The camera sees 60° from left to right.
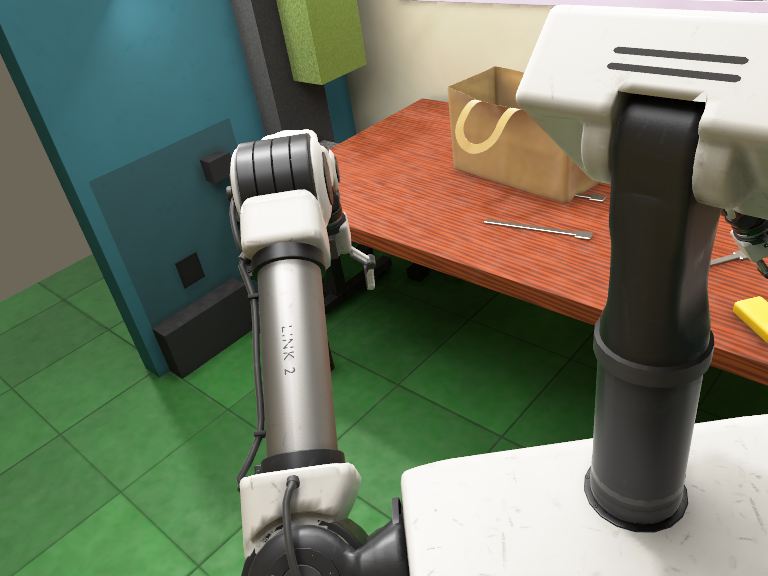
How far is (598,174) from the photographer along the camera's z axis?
1.090 ft

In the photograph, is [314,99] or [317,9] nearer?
[317,9]

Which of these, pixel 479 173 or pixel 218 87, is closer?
pixel 479 173

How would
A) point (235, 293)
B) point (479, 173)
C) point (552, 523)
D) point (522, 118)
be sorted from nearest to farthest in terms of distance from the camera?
point (552, 523) < point (522, 118) < point (479, 173) < point (235, 293)

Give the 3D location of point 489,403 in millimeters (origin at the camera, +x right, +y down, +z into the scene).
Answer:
(365, 399, 2278)

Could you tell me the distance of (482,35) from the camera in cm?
235.0

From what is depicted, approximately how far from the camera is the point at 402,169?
211.2 cm

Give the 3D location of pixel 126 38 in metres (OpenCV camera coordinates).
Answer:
(-0.841, -0.814, 2.151)

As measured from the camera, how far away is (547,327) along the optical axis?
8.413ft

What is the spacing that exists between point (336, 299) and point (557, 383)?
1005mm

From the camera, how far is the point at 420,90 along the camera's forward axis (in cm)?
267.5

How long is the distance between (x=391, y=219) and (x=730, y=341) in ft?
3.02

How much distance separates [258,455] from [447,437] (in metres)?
0.64

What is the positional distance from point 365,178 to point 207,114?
760 mm

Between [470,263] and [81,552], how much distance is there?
4.861 ft

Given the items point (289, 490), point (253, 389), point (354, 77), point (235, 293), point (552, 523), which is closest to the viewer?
point (552, 523)

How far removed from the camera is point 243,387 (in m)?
2.53

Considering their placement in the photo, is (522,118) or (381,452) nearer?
(522,118)

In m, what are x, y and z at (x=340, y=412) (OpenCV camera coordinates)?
(-0.155, 0.443, 2.344)

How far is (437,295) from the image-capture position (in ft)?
9.32

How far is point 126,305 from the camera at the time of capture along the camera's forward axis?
2443 millimetres

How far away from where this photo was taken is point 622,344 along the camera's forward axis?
368mm

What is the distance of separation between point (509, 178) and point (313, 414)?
4.819 feet
